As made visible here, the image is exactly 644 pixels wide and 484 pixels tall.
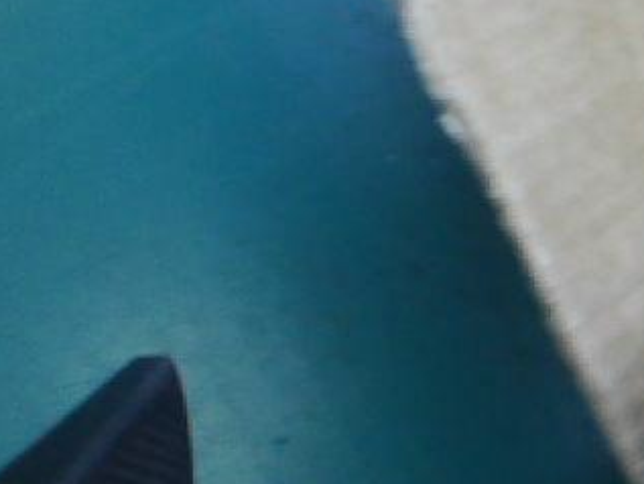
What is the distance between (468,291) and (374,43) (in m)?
0.061

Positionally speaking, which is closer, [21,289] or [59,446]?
[59,446]

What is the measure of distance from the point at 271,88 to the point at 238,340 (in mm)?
61

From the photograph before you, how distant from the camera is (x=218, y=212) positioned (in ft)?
0.787

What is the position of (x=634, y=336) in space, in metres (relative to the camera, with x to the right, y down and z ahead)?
(0.038, 0.012, 0.122)

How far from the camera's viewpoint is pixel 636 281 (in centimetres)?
12.5

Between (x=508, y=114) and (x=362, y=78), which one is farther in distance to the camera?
(x=362, y=78)

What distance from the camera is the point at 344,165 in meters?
0.232

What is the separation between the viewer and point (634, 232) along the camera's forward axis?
127 mm

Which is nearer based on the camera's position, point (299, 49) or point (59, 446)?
point (59, 446)

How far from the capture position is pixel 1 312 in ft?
0.839

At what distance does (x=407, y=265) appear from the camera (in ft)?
0.765

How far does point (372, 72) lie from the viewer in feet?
0.741

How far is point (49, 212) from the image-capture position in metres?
0.248

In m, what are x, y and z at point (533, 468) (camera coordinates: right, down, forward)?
(0.049, 0.053, 0.237)

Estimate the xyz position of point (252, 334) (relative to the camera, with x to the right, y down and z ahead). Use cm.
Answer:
(-1.6, 2.2, 24.4)

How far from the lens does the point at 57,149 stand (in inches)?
9.61

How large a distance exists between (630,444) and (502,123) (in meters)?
0.040

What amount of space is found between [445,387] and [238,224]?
2.43 inches

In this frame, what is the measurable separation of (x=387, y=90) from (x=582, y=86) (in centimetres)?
10.1

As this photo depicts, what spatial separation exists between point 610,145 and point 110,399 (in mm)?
69
